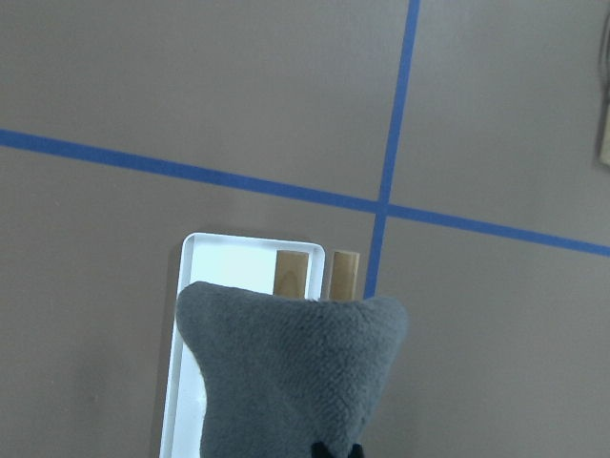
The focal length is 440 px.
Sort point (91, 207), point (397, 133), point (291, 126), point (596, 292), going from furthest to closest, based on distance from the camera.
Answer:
point (596, 292)
point (397, 133)
point (291, 126)
point (91, 207)

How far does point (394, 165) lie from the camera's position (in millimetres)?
365

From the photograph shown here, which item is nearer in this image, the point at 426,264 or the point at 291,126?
the point at 291,126

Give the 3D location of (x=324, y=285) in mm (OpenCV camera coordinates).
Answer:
(15, 43, 348)

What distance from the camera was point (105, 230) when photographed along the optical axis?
291 millimetres

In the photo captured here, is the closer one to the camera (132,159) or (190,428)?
(132,159)

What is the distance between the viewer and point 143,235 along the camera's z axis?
299mm

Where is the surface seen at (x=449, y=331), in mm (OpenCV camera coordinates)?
(128, 89, 395)

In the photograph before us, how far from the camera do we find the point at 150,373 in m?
0.306

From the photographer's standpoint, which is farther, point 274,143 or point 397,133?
point 397,133

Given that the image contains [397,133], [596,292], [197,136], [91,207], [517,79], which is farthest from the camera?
[596,292]

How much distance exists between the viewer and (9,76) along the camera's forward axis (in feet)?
0.875

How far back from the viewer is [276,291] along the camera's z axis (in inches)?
7.89

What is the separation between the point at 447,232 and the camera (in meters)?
0.387

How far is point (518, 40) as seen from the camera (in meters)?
0.401

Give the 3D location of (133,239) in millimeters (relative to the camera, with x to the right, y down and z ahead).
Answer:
(-115, 6, 298)

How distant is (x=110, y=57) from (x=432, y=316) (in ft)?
1.042

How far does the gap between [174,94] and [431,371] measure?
308 mm

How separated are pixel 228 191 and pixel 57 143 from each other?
11.1 cm

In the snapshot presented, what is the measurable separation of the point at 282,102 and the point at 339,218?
0.098 meters

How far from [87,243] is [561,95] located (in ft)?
1.425

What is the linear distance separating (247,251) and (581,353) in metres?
0.372

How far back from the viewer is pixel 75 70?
279 mm
